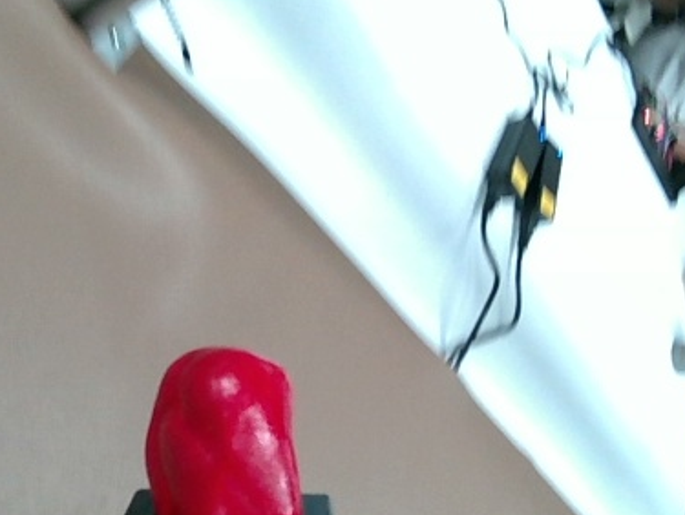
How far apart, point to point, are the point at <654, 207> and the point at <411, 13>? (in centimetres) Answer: About 66.9 cm.
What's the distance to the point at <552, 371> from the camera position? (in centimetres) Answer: It's about 90.3 cm away.
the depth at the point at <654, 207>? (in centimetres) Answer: Estimated at 122.0 cm.
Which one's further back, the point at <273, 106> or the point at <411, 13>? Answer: That would be the point at <411, 13>.
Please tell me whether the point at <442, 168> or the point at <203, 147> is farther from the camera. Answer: The point at <442, 168> is further away.
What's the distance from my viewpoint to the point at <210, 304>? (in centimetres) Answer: The camera is 51.5 cm from the point at <210, 304>.
